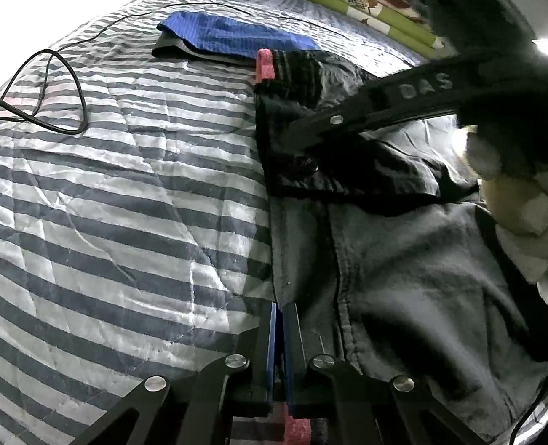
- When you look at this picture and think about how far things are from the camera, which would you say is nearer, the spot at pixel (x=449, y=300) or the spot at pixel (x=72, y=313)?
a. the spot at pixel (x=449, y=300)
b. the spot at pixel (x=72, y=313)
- b.
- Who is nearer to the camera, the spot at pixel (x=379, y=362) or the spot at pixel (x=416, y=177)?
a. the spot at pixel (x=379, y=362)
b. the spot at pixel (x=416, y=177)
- a.
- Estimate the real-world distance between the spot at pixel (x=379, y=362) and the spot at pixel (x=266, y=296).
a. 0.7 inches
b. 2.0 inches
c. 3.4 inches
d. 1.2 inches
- c.
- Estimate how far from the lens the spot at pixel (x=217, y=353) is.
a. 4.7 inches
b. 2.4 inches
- a.
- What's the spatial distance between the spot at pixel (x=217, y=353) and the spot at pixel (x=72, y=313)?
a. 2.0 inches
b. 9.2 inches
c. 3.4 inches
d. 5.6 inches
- c.
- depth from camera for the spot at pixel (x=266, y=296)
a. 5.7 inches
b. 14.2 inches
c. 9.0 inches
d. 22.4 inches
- a.
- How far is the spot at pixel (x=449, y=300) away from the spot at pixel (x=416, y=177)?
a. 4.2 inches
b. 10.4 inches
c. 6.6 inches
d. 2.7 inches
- a.
